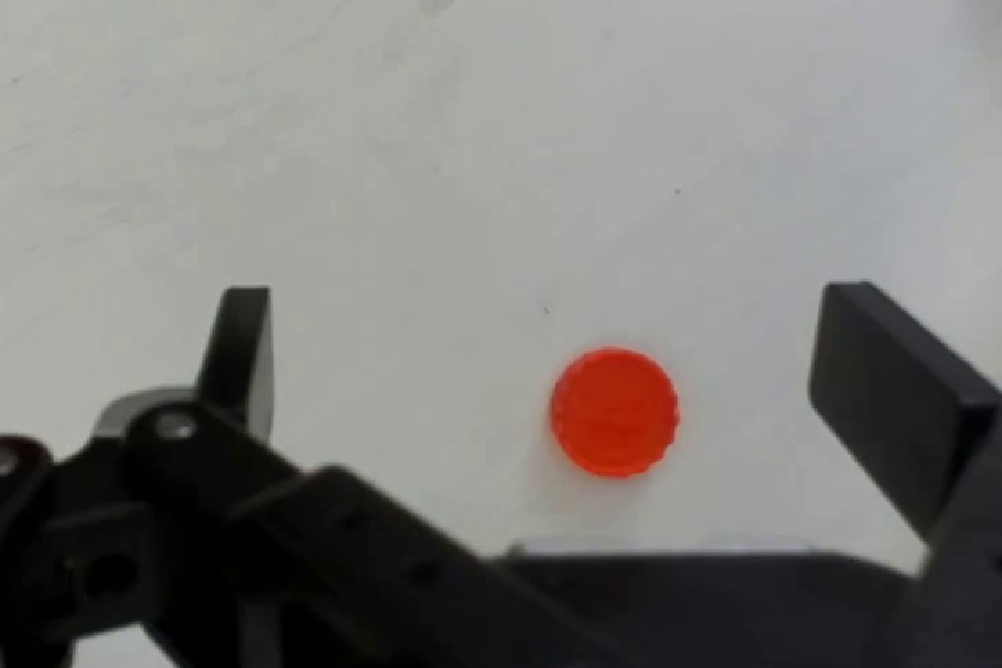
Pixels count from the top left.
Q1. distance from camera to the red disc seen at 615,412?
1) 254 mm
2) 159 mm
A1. 1)

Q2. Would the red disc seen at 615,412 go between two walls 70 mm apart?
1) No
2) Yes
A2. 2)

